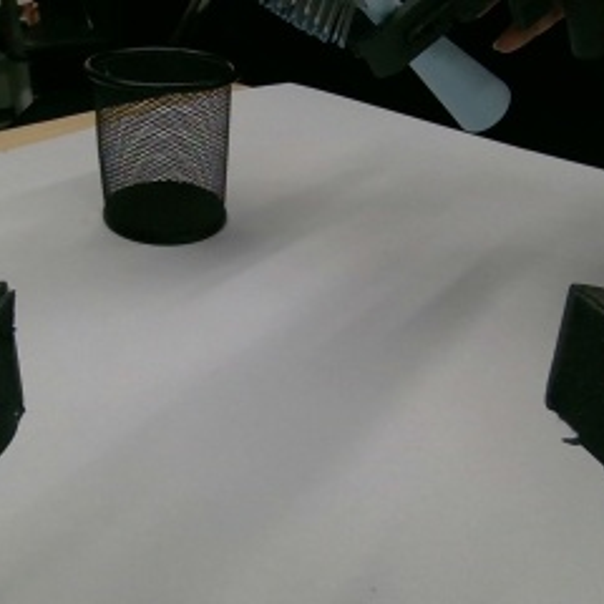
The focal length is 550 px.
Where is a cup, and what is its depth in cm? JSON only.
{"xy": [162, 86], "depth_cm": 28.5}
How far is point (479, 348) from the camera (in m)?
0.29
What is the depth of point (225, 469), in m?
0.21
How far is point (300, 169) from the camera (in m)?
0.47
